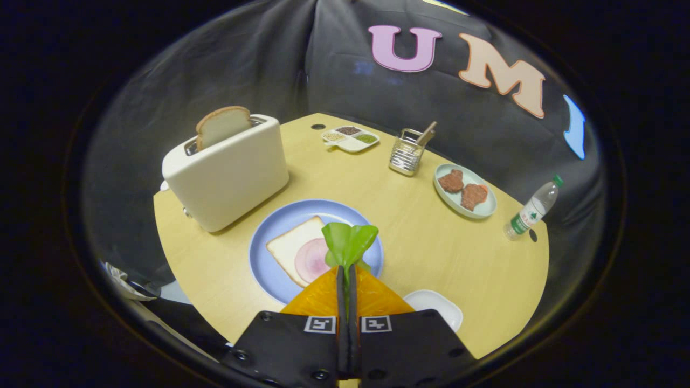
Seen from the camera, the worktop at (420,243) lies at a depth of 31 cm.
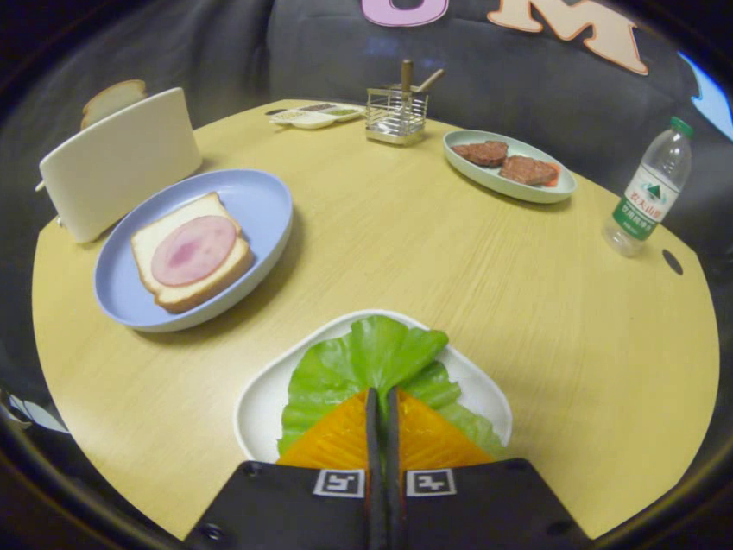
Seen from the camera, the green lettuce leaf at (367,356) lies at a depth of 16 cm.
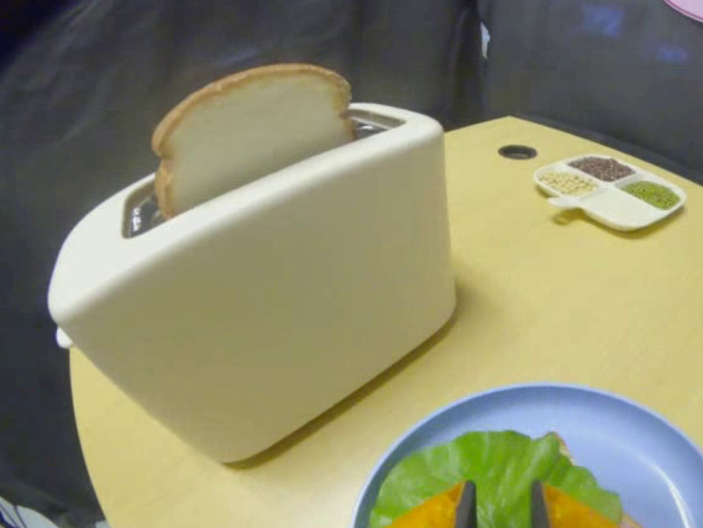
Seen from the camera, the blue plate at (671,454) lies at a depth of 15 cm.
